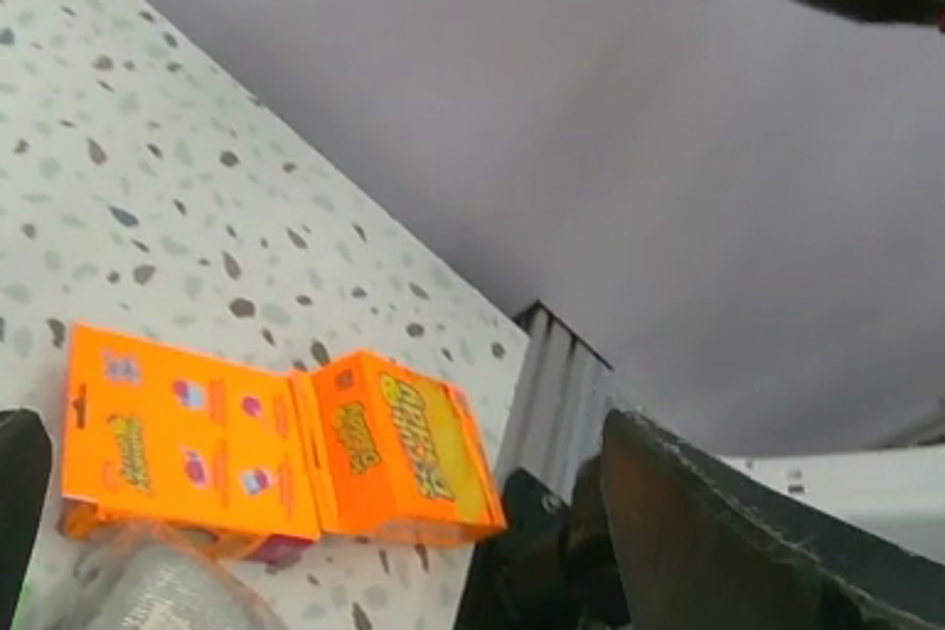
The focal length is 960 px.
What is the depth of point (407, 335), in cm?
75.0
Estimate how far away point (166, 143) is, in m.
0.700
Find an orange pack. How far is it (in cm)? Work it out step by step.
Pixel: (397, 456)
Opposite edges: (380, 358), (416, 539)
Size in pixels = √((416 − 380)² + (539 − 358)²) = 185 px
Physical size ≈ 11.1 cm
Distance = focal length × physical size / size in pixels = 960 × 11.1 / 185 = 57.6 cm
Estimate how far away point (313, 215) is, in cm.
76.1
